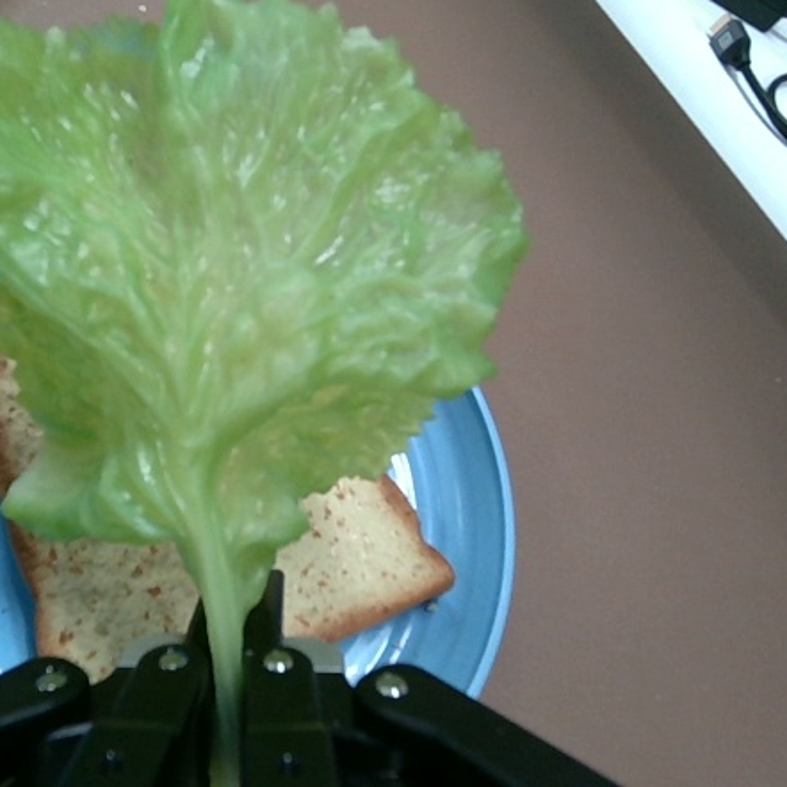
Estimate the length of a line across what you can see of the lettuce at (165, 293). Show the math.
Physical span: about 9.8 cm
Edge pixels: (36, 419), (404, 62)
Span in the image = sqrt((404 - 36)^2 + (419 - 62)^2) = 513 px
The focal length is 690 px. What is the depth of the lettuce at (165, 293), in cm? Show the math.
Depth = focal length * physical span / span in the image = 690 * 9.8 / 513 = 13.2 cm
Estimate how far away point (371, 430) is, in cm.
13.5
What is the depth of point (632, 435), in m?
0.28
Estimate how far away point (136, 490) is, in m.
0.13
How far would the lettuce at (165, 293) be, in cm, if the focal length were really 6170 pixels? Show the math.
Depth = focal length * physical span / span in the image = 6170 * 9.8 / 513 = 117.9 cm
